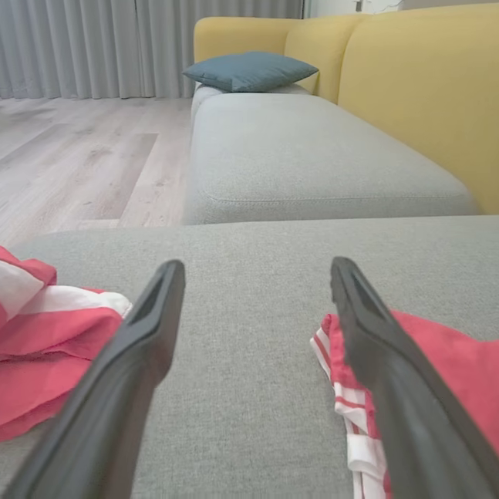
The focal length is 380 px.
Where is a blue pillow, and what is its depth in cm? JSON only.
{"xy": [253, 72], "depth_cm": 165.8}
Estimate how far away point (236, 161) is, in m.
0.76
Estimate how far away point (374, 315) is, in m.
0.08
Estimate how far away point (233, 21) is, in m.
2.65
